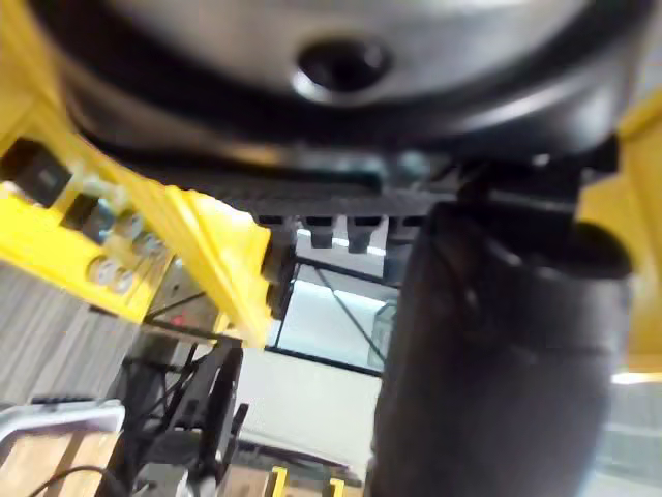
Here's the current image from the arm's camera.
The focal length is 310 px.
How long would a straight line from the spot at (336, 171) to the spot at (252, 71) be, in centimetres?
2.1 centimetres
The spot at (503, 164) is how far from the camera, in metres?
0.054 metres
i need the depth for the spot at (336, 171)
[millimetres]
61 millimetres
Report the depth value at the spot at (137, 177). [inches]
9.4 inches
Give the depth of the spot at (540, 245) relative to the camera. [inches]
1.8 inches
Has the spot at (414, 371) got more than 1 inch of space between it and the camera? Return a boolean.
true
